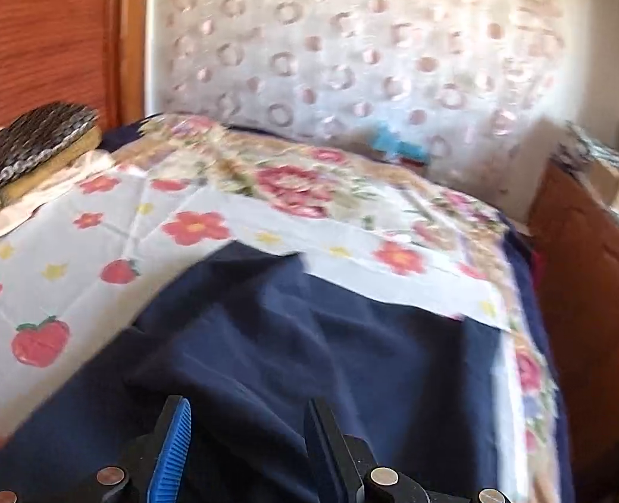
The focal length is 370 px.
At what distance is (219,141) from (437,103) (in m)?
1.239

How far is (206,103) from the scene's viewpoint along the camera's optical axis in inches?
87.78

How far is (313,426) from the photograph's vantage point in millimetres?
94

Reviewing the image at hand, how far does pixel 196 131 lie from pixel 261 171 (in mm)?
393

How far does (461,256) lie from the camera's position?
1098mm

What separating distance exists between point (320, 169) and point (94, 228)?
1060 millimetres

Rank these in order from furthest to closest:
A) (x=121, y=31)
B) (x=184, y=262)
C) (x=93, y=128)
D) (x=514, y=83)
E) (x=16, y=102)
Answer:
1. (x=514, y=83)
2. (x=121, y=31)
3. (x=16, y=102)
4. (x=93, y=128)
5. (x=184, y=262)

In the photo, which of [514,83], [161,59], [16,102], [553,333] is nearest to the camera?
[16,102]

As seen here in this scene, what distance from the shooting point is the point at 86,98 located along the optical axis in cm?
114.7

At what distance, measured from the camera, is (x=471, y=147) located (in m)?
1.956

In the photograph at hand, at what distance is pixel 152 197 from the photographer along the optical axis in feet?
1.546

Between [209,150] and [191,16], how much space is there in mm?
1264

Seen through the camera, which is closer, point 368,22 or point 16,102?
point 16,102

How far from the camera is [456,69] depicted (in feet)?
5.855

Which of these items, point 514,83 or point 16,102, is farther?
point 514,83

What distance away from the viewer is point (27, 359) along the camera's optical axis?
0.223 meters

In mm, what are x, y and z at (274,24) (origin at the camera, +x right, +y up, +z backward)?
(-139, 1325, -1891)

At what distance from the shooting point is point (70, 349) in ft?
0.797

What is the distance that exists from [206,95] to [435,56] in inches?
54.69

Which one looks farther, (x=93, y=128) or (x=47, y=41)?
(x=47, y=41)

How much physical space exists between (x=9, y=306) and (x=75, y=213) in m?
0.179

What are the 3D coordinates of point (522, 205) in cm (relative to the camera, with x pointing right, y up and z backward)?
(128.8, 32.9, -200.6)

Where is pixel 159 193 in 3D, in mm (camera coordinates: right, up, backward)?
(-201, 85, -484)
